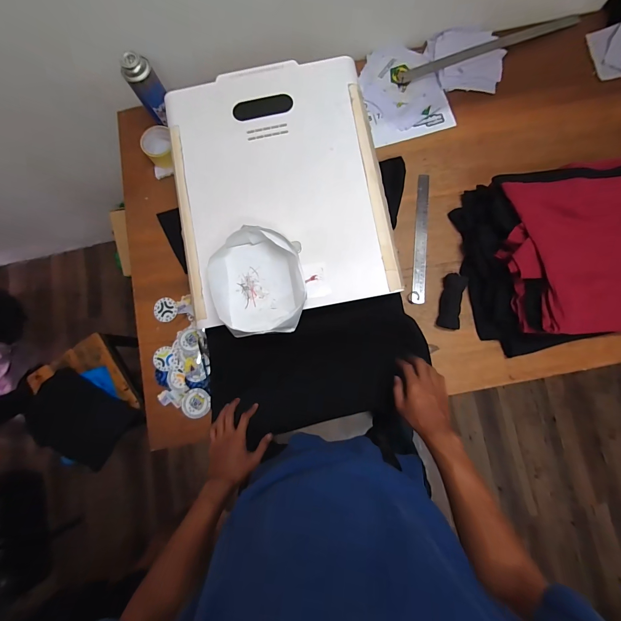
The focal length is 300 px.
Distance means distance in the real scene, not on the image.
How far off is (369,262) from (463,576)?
449 millimetres

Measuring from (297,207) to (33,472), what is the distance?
172.6 cm

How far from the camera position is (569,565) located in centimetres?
132.0

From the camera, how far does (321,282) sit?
0.57m

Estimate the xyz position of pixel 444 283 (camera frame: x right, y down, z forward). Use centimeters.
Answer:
(31.6, -6.4, 72.1)

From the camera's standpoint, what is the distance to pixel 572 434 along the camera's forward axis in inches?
54.60

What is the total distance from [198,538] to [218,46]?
890 millimetres

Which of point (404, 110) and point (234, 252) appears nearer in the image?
point (234, 252)

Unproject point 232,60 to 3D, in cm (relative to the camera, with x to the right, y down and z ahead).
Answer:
(-16.2, -52.3, 63.9)

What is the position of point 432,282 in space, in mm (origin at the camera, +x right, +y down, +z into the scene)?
(293, -67, 729)

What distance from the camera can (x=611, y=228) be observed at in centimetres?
60.3

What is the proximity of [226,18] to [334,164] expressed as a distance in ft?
1.14

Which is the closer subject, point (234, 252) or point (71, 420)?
point (234, 252)

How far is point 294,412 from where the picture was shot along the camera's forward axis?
0.73 metres

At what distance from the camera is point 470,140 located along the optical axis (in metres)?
0.77

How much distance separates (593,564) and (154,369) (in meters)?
1.96

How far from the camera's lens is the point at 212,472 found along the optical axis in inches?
23.77

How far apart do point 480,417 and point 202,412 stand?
4.223 feet

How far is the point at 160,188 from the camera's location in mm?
820

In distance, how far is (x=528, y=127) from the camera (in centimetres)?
75.8

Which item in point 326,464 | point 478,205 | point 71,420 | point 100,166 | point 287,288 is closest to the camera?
point 326,464

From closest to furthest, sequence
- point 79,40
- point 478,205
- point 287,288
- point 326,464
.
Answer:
point 326,464 → point 287,288 → point 478,205 → point 79,40

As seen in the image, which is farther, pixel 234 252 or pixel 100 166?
pixel 100 166
